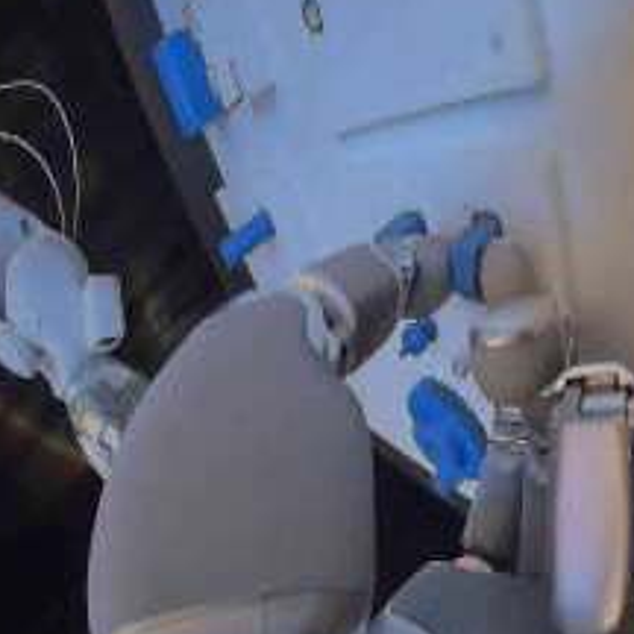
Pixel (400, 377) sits 0.267 m from the camera.
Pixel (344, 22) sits 0.133 m from the camera.
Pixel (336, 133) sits 0.173 m from the camera.
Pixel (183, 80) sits 0.269 m from the camera.
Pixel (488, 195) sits 0.120 m from the camera.
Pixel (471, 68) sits 0.099 m from the camera.
